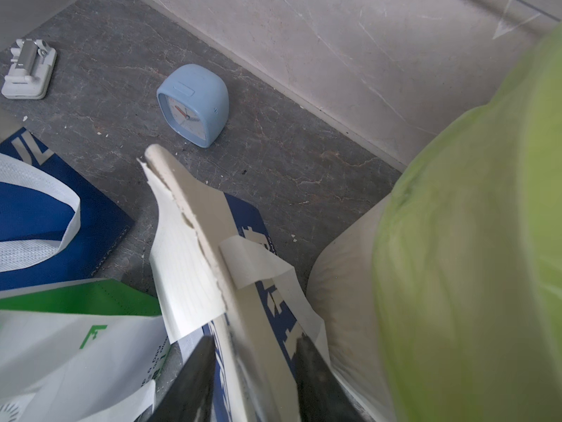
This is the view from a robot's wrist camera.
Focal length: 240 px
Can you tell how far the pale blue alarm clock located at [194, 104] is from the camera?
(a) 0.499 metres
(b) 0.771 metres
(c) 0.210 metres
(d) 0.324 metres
d
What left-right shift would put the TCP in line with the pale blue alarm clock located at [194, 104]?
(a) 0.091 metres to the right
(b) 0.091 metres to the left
b
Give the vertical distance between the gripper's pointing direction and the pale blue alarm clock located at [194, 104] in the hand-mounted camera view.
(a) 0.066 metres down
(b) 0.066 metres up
b
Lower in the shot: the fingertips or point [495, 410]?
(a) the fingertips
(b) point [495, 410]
b
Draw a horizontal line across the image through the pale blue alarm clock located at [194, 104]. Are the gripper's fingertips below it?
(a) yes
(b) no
a
